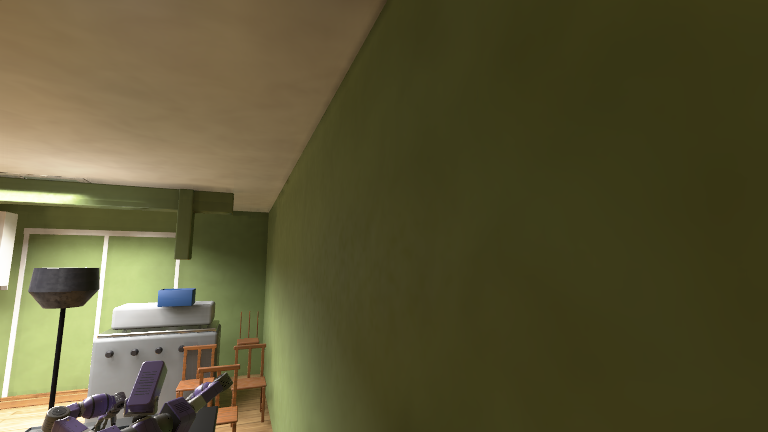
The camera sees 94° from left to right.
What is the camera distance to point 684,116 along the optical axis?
1.378 feet

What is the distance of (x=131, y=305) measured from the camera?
4996 millimetres

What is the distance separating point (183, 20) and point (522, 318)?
5.610 ft

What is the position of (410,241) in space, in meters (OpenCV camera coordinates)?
(0.080, 0.077, 1.082)

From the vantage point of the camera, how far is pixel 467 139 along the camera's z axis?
831 millimetres

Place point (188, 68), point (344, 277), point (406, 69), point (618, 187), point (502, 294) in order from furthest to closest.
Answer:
point (188, 68) > point (344, 277) > point (406, 69) > point (502, 294) > point (618, 187)

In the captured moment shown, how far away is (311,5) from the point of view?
1.410m

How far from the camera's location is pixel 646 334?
44.6 cm

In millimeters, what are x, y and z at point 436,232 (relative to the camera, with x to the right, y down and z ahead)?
(138, 43, 940)

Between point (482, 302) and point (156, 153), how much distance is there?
11.528ft

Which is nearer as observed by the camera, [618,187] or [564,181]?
[618,187]

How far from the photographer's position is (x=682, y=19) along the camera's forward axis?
0.427 meters

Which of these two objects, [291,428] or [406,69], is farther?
[291,428]

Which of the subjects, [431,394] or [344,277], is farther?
[344,277]

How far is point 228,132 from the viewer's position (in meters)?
2.767

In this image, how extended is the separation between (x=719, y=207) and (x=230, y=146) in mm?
3247

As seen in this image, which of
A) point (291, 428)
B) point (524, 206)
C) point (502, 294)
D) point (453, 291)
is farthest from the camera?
point (291, 428)

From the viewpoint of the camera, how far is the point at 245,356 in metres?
6.530

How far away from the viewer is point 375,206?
1384mm

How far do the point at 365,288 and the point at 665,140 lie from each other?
115.4 centimetres

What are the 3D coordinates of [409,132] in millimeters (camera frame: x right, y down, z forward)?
(80, -264, 1129)

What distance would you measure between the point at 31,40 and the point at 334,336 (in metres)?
1.979

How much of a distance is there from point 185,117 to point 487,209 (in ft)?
8.048
